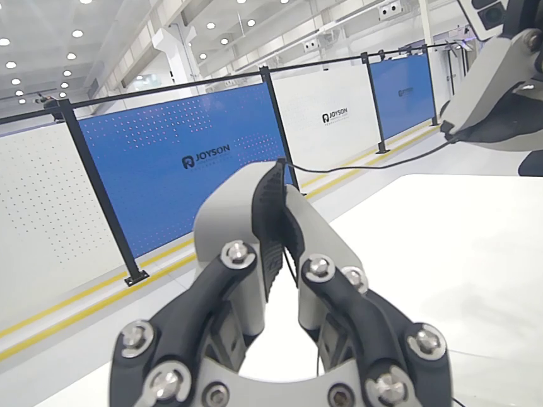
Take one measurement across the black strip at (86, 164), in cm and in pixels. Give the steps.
True size ≈ 114.9 cm
Endpoints: (58, 102), (138, 281)
Apparent size = √((138 − 58)² + (281 − 102)²) = 196 px
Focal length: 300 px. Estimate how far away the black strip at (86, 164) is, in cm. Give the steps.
Distance = focal length × true size ÷ apparent size = 300 × 114.9 ÷ 196 = 175.9 cm
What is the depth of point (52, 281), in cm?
169.6
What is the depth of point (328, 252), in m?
0.10
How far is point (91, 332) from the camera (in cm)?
152.4
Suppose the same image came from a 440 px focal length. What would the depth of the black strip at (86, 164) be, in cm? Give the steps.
Distance = focal length × true size ÷ apparent size = 440 × 114.9 ÷ 196 = 257.9 cm
